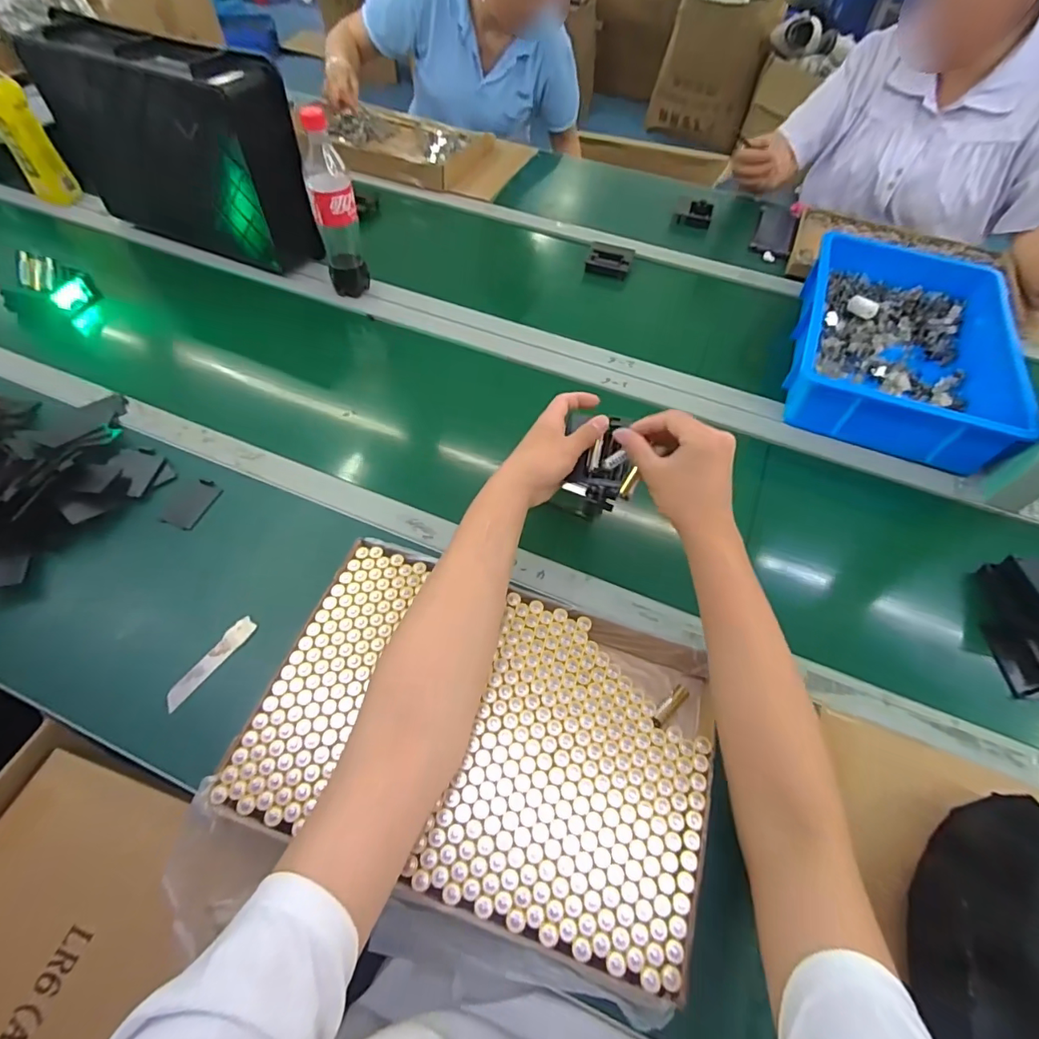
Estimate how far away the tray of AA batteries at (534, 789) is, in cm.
45.1
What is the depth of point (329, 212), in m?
0.718
